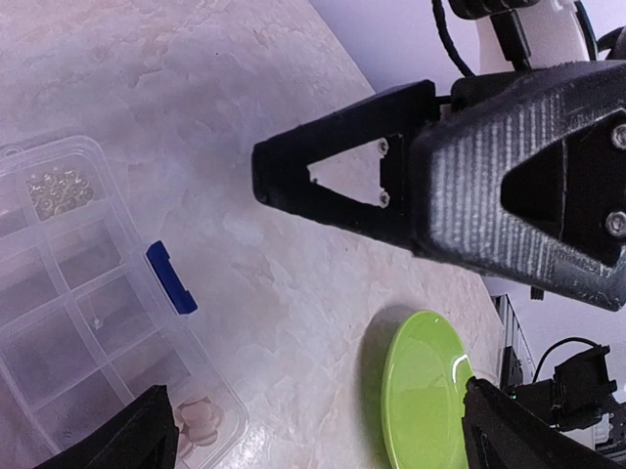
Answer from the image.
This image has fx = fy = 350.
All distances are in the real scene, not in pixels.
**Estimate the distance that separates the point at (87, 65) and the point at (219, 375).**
About 166 millimetres

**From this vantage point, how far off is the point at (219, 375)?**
About 137 millimetres

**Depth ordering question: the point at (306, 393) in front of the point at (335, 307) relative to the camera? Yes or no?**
Yes

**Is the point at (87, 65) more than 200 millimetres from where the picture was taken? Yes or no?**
No

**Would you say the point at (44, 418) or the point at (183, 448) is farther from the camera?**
The point at (183, 448)

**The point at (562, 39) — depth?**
About 88 millimetres

